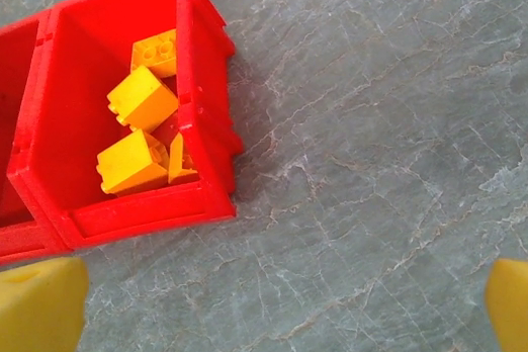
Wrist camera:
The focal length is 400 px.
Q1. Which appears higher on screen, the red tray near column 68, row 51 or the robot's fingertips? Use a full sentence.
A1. The red tray near column 68, row 51 is higher in the photo.

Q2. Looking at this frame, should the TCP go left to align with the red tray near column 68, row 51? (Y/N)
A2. Y

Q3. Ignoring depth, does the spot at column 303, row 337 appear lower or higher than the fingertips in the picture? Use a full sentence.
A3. In the picture, the spot at column 303, row 337 appears lower than the fingertips.

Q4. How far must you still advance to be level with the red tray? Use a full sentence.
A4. Depth-wise, along the approach, the red tray lies in front of the fingers by 22.4 cm.

